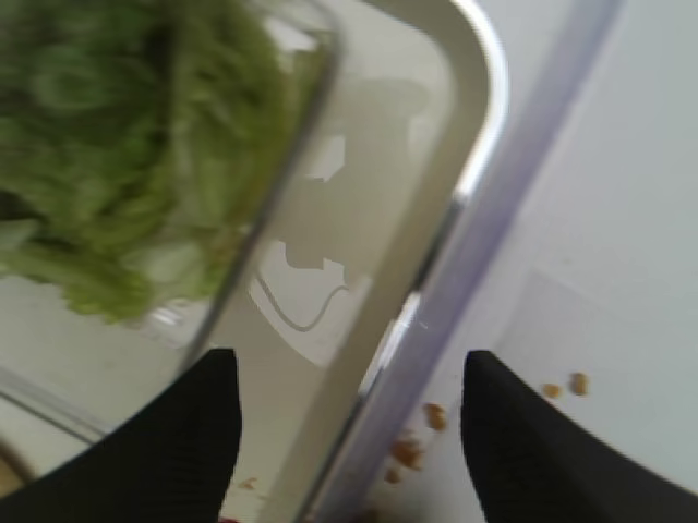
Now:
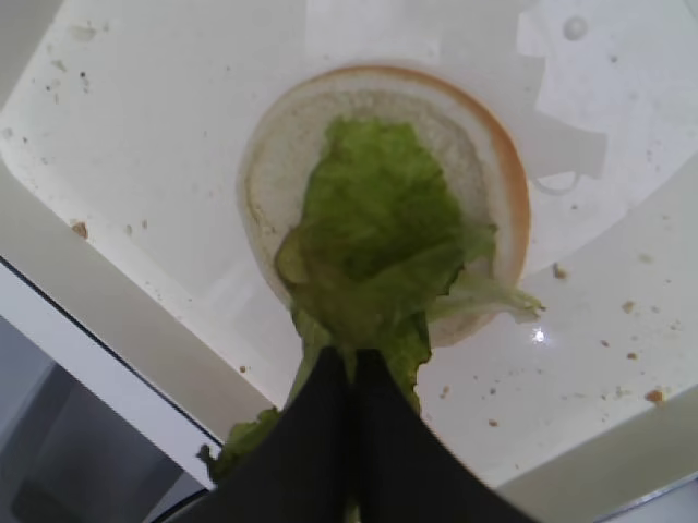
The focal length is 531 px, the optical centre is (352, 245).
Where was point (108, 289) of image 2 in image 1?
out of view
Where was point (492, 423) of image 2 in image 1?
out of view
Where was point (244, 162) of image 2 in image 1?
out of view
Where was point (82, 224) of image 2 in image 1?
out of view
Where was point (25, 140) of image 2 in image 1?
out of view
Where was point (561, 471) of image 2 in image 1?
out of view
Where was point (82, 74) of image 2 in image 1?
out of view
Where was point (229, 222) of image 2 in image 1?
out of view
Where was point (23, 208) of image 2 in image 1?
out of view
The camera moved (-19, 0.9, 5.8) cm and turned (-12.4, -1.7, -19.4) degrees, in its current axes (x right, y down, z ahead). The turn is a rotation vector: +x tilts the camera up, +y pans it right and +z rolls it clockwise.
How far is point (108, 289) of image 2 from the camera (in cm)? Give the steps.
Match in image 1: out of view, so can't triangulate
Estimated depth ≈ 20.1 cm
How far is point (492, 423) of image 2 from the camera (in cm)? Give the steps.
Match in image 1: out of view, so can't triangulate
Estimated depth ≈ 20.2 cm
